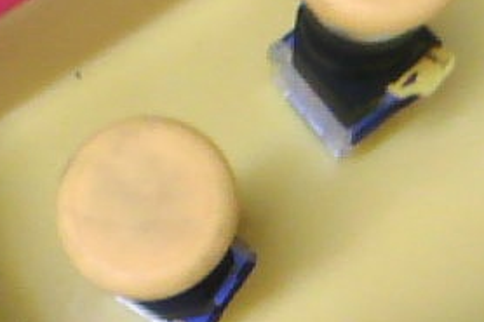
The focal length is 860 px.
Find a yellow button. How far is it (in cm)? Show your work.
Position in the image: (148, 213)
Endpoints: (147, 117), (147, 300)
Size in pixels = 300 - 117 = 183 px
True size ≈ 3.8 cm
Depth = focal length · true size / size in pixels = 860 · 3.8 / 183 = 17.9 cm
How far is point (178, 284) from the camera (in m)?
0.171
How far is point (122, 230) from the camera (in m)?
0.173
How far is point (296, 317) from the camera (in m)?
0.239
